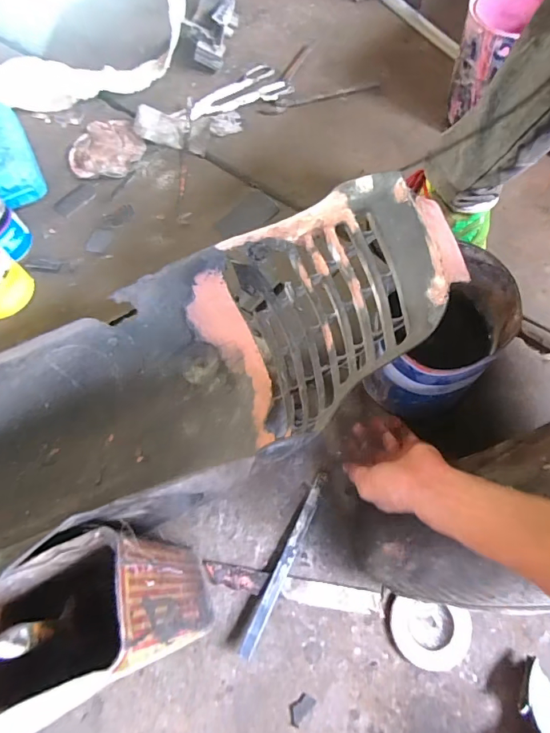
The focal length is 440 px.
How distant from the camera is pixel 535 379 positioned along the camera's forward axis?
2.023ft

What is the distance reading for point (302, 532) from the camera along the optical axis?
578 millimetres

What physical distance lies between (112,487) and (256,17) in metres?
1.06

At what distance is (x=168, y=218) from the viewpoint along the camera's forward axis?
2.710 ft

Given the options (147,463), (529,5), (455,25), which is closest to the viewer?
(147,463)

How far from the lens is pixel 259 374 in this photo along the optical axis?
0.60m

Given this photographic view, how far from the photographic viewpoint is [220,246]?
565mm

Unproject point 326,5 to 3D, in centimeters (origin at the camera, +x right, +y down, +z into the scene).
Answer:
(13.0, -85.4, 103.5)

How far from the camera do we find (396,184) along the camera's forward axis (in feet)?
1.45

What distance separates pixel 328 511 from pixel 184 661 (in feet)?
0.81

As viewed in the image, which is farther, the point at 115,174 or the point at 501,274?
the point at 115,174

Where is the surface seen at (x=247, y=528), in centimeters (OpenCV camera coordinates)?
(-3.3, 21.7, 59.8)

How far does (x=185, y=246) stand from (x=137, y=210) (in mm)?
125

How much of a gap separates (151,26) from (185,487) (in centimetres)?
111.5

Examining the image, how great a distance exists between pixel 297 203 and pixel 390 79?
1.204 ft

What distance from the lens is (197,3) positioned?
1.09 meters

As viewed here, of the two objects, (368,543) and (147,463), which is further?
(147,463)

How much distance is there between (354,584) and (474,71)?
2.702 feet

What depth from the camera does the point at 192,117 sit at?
90.3 cm

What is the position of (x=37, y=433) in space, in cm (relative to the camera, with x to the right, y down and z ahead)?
(-33.1, 9.5, 66.5)

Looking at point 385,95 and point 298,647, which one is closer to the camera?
point 298,647

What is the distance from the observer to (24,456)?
2.153 feet

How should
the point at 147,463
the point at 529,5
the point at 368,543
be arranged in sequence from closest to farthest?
the point at 368,543
the point at 147,463
the point at 529,5
